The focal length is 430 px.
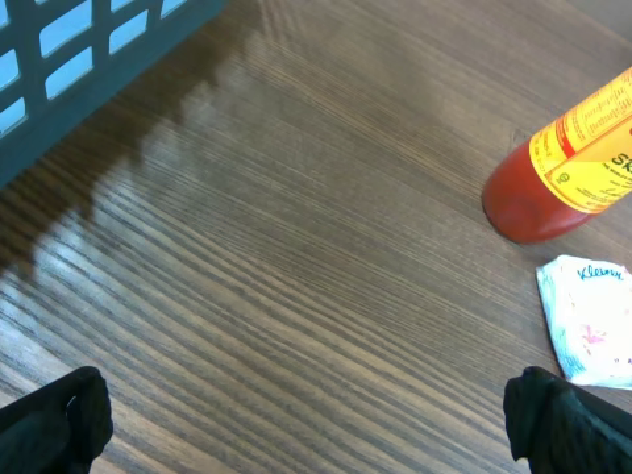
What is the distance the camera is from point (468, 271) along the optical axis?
0.851 feet

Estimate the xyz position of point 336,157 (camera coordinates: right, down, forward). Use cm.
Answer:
(1.3, -5.0, 26.8)

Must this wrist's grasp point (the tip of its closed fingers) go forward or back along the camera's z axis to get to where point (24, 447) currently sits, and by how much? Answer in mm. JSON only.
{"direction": "back", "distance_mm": 26}

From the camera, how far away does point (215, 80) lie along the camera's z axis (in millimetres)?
264

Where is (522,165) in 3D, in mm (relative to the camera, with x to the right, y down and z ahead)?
(123, -43, 253)

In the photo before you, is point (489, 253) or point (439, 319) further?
point (489, 253)

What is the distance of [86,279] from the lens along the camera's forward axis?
18.6 cm

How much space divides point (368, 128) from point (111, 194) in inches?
6.56

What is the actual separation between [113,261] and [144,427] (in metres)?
0.073

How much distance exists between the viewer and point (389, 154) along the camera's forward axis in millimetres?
284

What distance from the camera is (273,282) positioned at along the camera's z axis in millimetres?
214

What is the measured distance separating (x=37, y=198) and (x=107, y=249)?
0.040 meters

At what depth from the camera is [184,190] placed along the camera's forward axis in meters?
0.222

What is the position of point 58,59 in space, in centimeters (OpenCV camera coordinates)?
(-9.5, -6.5, 15.6)

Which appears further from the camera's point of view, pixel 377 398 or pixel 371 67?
pixel 371 67

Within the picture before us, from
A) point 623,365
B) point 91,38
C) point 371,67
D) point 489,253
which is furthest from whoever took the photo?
point 371,67

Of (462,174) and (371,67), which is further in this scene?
(371,67)

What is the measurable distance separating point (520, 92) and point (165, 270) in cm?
34.0

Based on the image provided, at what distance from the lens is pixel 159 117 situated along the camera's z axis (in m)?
0.238

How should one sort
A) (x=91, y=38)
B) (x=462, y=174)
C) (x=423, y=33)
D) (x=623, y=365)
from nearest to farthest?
(x=91, y=38), (x=623, y=365), (x=462, y=174), (x=423, y=33)

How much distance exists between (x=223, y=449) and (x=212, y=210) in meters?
0.113

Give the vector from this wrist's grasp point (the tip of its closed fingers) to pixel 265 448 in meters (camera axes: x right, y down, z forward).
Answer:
(-0.020, 0.054, 0.083)

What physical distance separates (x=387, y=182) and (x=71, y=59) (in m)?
0.180

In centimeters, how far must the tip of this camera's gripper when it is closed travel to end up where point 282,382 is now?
10.4

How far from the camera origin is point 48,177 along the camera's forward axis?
0.661ft

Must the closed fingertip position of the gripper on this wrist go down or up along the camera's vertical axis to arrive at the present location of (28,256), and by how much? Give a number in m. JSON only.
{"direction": "up", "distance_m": 0.026}

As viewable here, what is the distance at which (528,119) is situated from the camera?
0.360 meters
